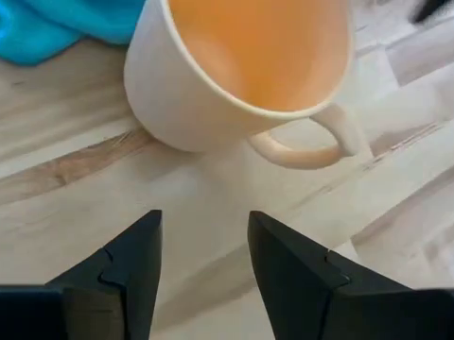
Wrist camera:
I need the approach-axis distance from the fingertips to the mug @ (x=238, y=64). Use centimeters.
approx. 9.7 cm
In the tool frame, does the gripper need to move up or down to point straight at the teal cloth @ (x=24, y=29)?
up
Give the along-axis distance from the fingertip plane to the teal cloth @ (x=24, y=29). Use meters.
approx. 0.075 m
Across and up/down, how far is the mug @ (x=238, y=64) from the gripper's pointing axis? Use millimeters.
23 mm to the right and 54 mm up
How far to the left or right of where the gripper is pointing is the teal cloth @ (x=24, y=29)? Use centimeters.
9.2 cm to the left
